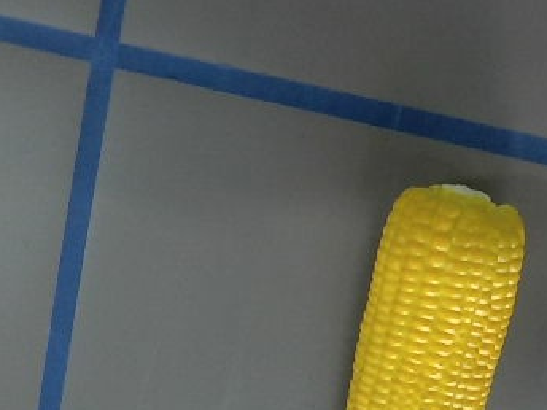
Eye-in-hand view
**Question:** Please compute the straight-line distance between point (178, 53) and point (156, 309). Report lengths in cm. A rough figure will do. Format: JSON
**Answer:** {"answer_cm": 10}

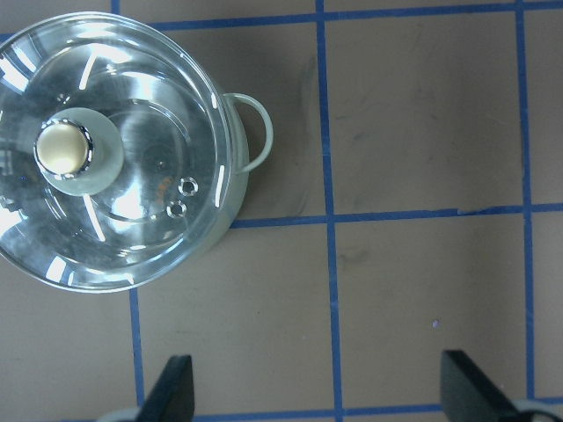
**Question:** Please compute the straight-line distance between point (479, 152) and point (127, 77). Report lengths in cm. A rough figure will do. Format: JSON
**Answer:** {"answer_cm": 40}

